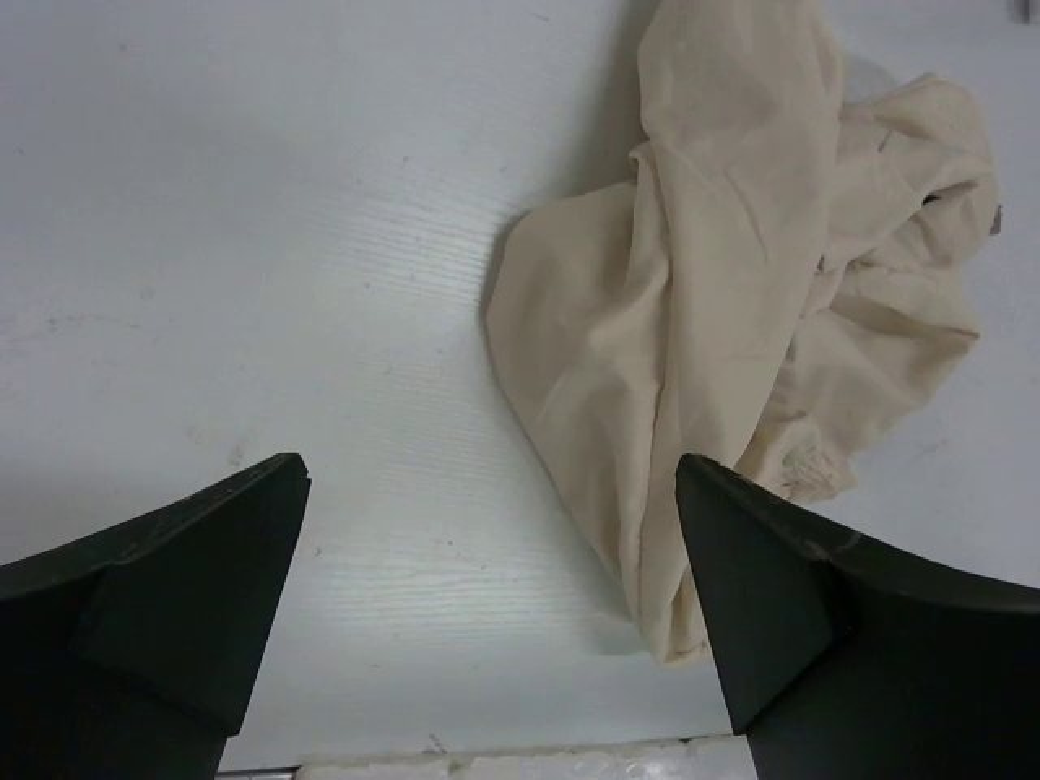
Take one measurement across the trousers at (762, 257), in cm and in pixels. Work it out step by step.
True size ≈ 31.6 cm
Opposite edges: (582, 532), (865, 101)
Size in the image = √((865 - 582)² + (532 - 101)²) = 516 px
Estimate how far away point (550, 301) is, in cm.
32.6
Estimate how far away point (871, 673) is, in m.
0.071
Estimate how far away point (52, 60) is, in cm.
26.6
